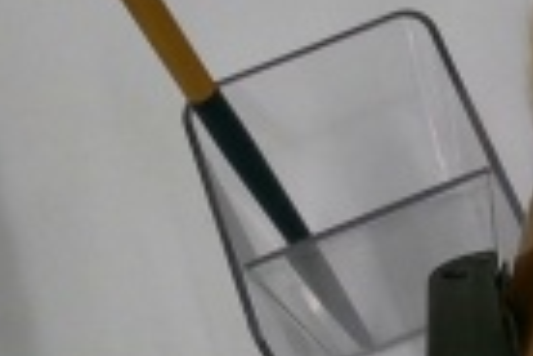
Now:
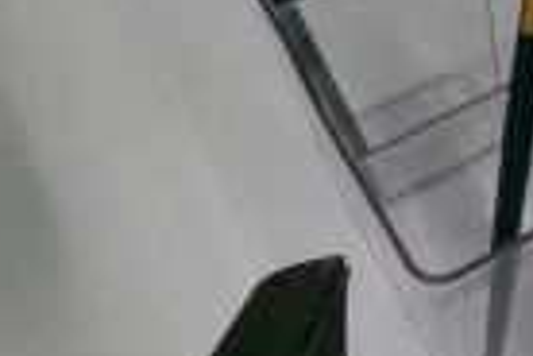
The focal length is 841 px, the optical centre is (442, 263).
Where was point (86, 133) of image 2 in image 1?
[53, 196]
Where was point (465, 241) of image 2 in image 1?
out of view
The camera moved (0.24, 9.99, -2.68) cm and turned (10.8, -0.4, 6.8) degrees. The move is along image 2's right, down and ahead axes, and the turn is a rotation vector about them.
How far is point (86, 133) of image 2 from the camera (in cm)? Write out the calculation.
Match in image 1: (53, 196)
Lens distortion: small
Corrected for the turn = (53, 196) rotated by (-10.8, 0.4, -6.8) degrees = (61, 401)
Shift in y = 401 - 133 = 268 px
Pixels from centre = 401 - 263 = 138 px
Depth = (focal length * move down - pixels from centre * move ahead) / shift = (841 * 9.99 - 138 * (-2.68)) / 268 = (8401.59 - (-369.84)) / 268 = 8771.43 / 268 = 32.7 cm
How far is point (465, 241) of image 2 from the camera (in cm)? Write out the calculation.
Match in image 1: out of view, so can't triangulate
Depth by eye: about 27.2 cm
